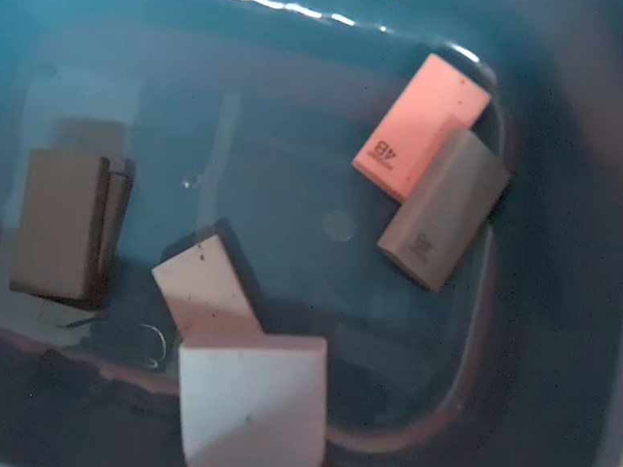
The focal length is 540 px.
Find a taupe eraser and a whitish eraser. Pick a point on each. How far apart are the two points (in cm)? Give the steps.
Taupe eraser: at (444, 210), depth ≈ 17.1 cm
Whitish eraser: at (208, 283), depth ≈ 17.9 cm
Difference in the image plane ≈ 7.8 cm
Depth difference = 17.9 - 17.1 = 0.8 cm
Straight-line distance = sqrt(difference in the image plane^2 + depth difference^2) = sqrt(7.8^2 + 0.8^2) = 7.8 cm
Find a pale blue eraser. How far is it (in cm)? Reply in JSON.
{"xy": [251, 413], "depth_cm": 9.0}
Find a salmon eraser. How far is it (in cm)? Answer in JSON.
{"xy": [417, 124], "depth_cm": 18.2}
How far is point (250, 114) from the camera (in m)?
0.196
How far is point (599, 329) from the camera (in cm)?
12.8
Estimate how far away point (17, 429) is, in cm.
14.0
